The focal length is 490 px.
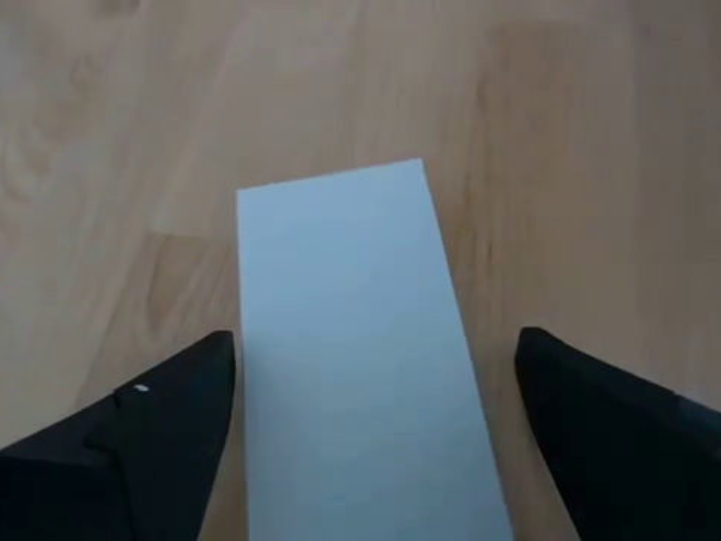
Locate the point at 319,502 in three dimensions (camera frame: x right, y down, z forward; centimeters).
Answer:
(-0.8, 4.7, 9.7)

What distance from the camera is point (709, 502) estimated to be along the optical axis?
2.37 inches

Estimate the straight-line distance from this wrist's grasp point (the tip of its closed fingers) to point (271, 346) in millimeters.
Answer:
24

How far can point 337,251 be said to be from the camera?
4.62 inches

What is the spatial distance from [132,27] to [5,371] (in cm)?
10.8

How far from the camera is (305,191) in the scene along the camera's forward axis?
12.2 centimetres

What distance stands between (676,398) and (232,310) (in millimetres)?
87

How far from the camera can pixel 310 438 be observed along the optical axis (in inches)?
3.98

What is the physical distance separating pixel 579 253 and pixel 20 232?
140 mm

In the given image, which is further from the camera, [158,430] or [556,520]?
[556,520]

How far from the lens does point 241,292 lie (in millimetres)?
114

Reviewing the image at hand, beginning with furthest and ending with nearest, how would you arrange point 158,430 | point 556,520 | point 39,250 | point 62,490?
point 39,250 → point 556,520 → point 158,430 → point 62,490

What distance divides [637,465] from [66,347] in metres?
0.12

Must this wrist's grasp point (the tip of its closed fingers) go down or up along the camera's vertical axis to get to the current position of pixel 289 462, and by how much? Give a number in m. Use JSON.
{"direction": "down", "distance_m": 0.021}

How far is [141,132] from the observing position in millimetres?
133

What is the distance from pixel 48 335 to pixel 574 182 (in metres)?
0.13

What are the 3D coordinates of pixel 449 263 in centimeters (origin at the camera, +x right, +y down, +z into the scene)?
(2.0, -0.2, 11.4)

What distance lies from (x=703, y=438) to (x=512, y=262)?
56 millimetres

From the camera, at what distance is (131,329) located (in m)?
0.11

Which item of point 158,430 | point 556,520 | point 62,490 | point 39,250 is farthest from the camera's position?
point 39,250

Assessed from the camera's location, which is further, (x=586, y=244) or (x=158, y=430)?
(x=586, y=244)

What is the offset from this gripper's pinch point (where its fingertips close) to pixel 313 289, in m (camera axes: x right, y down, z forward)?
(-0.014, -0.015, 0.005)

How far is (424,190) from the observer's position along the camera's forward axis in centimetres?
11.9

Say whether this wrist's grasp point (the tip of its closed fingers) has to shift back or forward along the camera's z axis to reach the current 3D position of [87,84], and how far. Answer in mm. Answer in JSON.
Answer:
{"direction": "forward", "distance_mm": 30}

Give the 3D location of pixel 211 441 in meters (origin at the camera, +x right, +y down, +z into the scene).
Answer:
(-0.028, 0.032, 0.088)

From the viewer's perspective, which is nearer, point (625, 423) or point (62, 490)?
point (62, 490)

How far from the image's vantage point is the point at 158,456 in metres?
0.07
